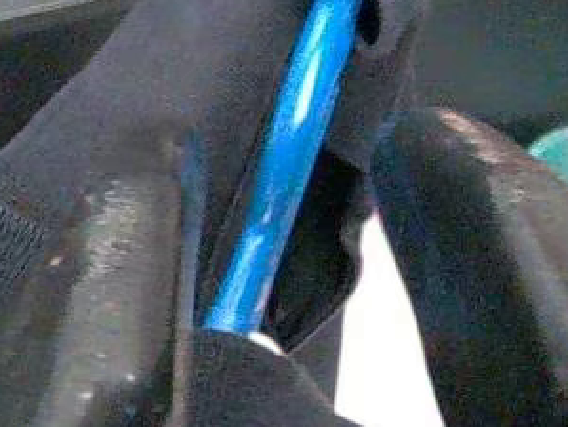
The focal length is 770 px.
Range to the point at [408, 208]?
93mm.
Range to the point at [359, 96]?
140mm.
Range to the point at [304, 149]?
130mm.
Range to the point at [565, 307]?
66mm.
